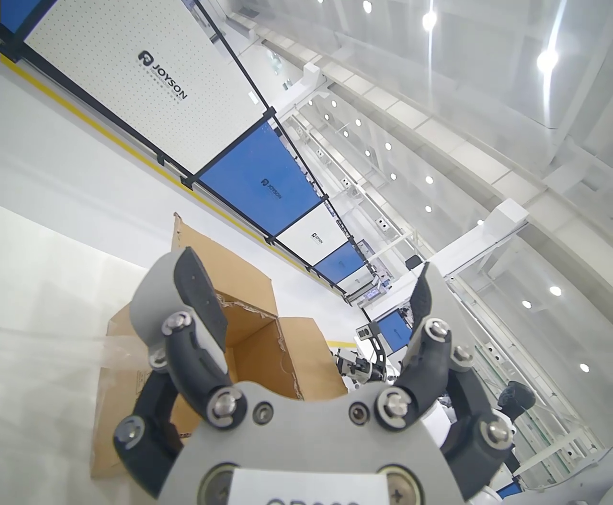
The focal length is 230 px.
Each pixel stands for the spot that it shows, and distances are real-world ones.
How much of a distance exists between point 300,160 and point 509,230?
22.972 ft

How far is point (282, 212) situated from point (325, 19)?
30.650 feet

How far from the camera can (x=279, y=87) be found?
8.804 metres

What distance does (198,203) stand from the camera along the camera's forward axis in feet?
7.952

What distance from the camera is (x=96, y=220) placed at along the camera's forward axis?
1170 mm

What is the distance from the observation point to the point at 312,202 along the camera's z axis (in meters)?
3.530

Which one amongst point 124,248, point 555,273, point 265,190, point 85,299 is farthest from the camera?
point 555,273

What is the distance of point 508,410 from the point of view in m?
1.478

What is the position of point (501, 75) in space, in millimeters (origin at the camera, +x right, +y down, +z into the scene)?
(4582, -4324, 5037)

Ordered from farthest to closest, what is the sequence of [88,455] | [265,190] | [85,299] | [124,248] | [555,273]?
[555,273]
[265,190]
[124,248]
[85,299]
[88,455]

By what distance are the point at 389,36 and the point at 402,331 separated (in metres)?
9.308

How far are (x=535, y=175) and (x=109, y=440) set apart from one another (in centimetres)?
928.9

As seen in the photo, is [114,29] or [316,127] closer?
[114,29]

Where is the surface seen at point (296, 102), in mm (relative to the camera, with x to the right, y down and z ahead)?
(-609, -6065, 9011)

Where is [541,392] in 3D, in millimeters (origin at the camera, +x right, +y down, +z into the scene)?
(7779, 4739, 6969)

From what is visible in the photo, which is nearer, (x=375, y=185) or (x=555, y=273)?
(x=555, y=273)

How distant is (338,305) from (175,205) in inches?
163.03

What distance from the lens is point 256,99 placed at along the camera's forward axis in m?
2.351

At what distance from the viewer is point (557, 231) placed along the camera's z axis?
19.042ft

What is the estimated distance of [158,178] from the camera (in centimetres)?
200.7

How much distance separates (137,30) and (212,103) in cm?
68.0

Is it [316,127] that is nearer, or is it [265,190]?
[265,190]

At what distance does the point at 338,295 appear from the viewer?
243.68 inches
